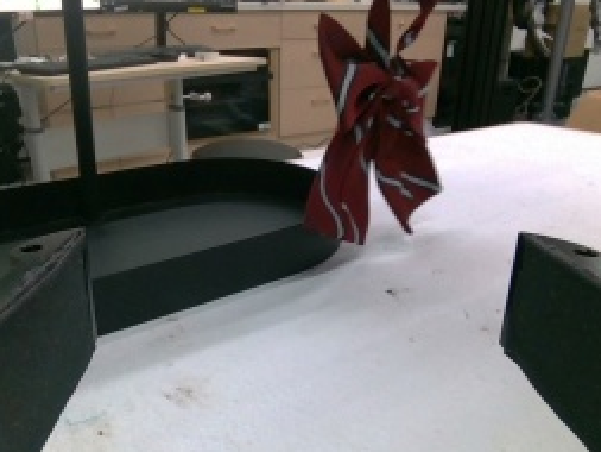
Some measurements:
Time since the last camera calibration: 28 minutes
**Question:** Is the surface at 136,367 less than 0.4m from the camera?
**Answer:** Yes

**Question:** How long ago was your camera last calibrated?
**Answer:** 28 minutes ago

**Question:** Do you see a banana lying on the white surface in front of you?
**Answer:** No, there isn't one.

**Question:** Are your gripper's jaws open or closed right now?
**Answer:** Your gripper is open, with a wide gap between its jaws.

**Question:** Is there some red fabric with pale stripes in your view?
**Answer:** Yes, there is red fabric with pale stripes in view.

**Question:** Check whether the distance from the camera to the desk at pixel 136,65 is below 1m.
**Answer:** No

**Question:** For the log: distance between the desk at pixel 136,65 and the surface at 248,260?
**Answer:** 1.466m

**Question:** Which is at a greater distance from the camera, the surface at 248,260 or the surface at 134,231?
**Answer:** The surface at 134,231

